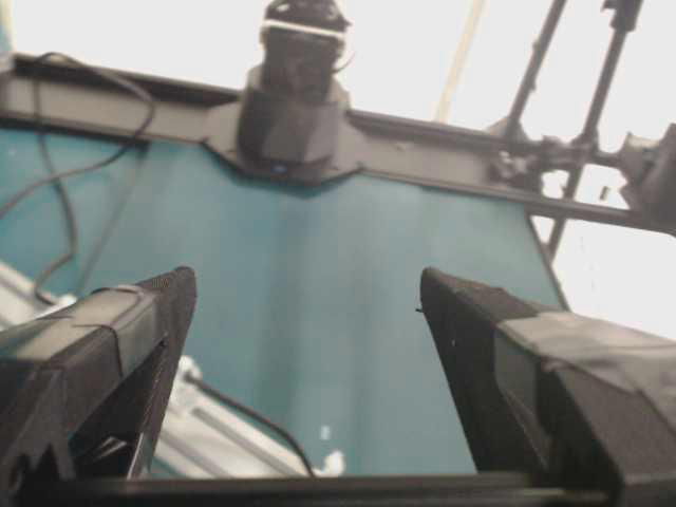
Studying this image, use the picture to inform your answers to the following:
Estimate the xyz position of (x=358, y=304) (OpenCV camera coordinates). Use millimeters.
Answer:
(31, 52, 629)

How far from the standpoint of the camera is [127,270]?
60.9cm

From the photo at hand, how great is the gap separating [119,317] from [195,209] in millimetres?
603

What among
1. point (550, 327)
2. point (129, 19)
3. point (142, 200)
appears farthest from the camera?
point (129, 19)

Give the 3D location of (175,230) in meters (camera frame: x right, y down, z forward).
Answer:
(-0.148, -0.018, 0.669)

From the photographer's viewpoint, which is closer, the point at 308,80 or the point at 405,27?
the point at 308,80

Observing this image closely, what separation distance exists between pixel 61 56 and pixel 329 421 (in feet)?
2.253

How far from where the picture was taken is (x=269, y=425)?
0.498 meters

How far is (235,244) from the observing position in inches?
26.33

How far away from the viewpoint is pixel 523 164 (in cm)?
92.2

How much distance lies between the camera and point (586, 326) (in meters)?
0.102

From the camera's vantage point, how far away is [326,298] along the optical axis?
62.8cm

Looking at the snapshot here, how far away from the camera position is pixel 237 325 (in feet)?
1.903

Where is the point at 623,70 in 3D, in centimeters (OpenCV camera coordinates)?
(37.6, -22.5, 84.5)

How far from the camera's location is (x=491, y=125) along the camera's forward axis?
3.236 feet

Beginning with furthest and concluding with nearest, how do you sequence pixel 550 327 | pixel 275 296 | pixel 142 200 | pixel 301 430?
1. pixel 142 200
2. pixel 275 296
3. pixel 301 430
4. pixel 550 327

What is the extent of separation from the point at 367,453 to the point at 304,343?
4.59 inches

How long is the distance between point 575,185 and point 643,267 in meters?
0.165

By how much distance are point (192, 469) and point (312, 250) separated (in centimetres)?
29.4

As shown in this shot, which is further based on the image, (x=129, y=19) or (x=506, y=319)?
(x=129, y=19)

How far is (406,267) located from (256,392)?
231 millimetres

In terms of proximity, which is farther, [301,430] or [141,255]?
[141,255]

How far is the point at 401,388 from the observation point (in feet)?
1.820
